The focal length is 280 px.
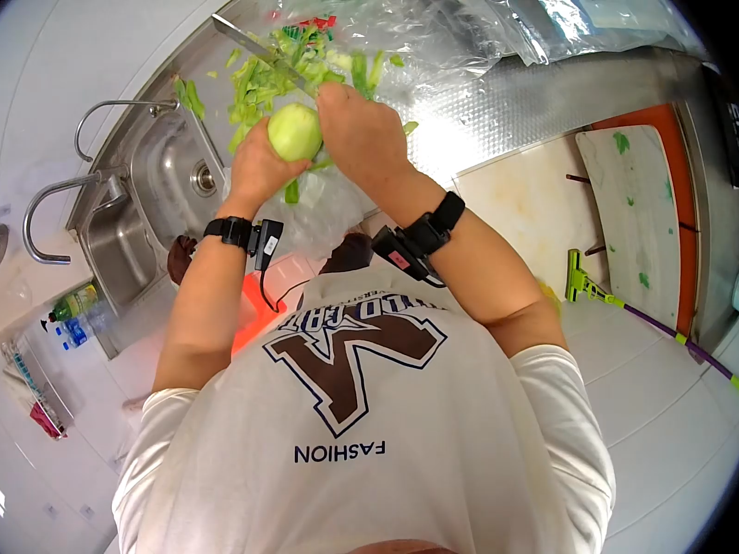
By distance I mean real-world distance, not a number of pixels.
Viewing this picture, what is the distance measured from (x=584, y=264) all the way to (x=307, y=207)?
122.3 cm

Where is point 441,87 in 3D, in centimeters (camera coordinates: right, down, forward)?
(11.3, -27.9, 34.0)

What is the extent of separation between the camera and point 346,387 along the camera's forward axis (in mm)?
197

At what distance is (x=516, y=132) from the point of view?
45.78 inches

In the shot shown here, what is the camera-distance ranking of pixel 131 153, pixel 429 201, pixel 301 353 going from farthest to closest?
pixel 131 153 > pixel 429 201 > pixel 301 353

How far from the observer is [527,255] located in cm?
114.4

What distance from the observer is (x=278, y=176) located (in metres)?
0.361

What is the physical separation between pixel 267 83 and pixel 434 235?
1.366 ft

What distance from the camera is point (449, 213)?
26.4 cm

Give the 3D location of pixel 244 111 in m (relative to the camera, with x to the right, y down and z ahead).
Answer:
(-0.223, -0.315, 0.426)

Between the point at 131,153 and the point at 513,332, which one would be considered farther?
the point at 131,153

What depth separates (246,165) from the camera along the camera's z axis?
0.334 meters

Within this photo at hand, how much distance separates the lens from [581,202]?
0.988 metres

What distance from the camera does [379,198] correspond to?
0.276 meters

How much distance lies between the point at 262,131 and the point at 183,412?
1.211ft

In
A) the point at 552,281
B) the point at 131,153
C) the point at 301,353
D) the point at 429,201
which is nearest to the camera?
the point at 301,353

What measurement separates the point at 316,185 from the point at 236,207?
16.7 centimetres

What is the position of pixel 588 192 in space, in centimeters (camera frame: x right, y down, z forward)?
(101.5, -38.8, 96.4)

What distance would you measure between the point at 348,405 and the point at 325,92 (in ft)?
0.893

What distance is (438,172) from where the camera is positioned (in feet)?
3.617

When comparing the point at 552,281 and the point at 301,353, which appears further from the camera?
the point at 552,281

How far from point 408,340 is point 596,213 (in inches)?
52.83

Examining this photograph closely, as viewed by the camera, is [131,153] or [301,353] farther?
[131,153]
